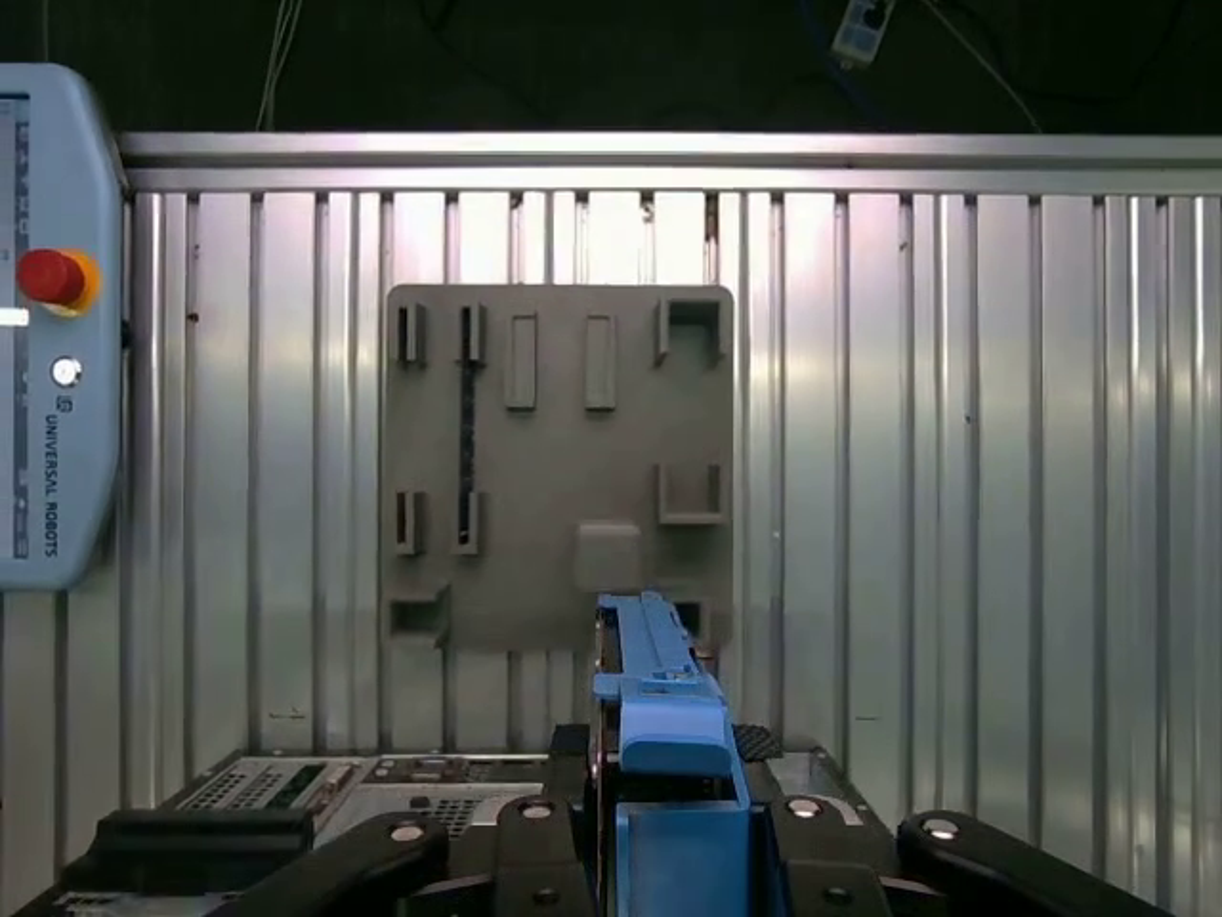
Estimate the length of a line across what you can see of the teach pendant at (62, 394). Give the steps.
True size ≈ 29.4 cm
Opposite edges: (62, 67), (62, 589)
Size in the image = 589 - 67 = 522 px
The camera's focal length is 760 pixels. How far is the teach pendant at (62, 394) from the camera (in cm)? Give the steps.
Depth = focal length × true size / size in the image = 760 × 29.4 / 522 = 42.8 cm
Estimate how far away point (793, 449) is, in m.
0.46
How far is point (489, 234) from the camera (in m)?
0.46
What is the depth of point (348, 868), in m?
0.10
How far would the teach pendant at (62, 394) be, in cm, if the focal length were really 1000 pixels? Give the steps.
Depth = focal length × true size / size in the image = 1000 × 29.4 / 522 = 56.3 cm
